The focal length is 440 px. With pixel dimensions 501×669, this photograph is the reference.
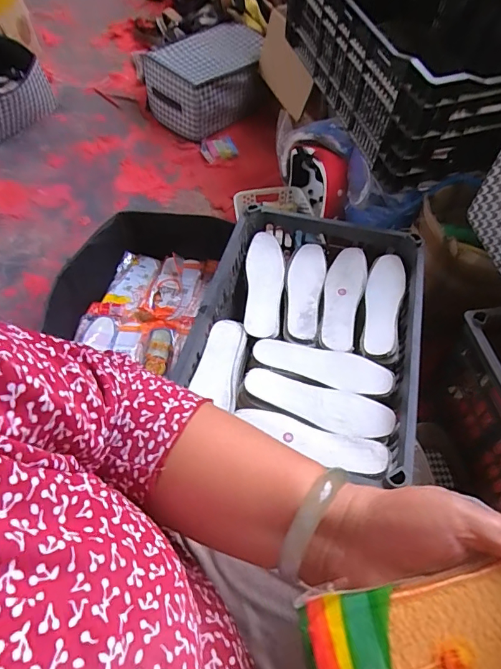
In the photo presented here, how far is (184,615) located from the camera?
0.219m

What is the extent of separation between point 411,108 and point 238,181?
2.076 ft

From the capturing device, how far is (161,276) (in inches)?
41.32

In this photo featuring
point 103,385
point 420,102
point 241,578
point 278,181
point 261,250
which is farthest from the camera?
point 278,181

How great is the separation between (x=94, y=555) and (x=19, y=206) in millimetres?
1379

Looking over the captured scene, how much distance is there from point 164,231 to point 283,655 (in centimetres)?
85.4

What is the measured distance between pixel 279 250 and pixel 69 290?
0.460 m

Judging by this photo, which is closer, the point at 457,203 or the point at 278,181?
the point at 457,203

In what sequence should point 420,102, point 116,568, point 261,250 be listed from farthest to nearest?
point 261,250, point 420,102, point 116,568

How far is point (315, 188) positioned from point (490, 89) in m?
0.543

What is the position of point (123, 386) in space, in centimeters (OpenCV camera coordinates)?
(-8.8, 3.6, 30.9)

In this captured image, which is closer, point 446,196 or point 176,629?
point 176,629

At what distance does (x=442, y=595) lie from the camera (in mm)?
226

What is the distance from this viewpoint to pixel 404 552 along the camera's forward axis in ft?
0.770

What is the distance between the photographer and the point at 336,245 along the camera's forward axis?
0.860 meters

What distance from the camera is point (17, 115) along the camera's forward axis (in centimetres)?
152.3

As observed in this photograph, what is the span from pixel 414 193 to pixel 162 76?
918 millimetres

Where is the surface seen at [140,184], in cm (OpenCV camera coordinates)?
(-33.6, -45.9, 135.6)

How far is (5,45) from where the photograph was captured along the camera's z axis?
1642 mm

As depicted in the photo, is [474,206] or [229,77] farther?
[229,77]

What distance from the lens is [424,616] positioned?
0.738 ft

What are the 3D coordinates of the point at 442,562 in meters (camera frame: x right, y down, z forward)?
(0.101, 0.120, 0.230)

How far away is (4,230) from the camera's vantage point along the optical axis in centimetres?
126.9
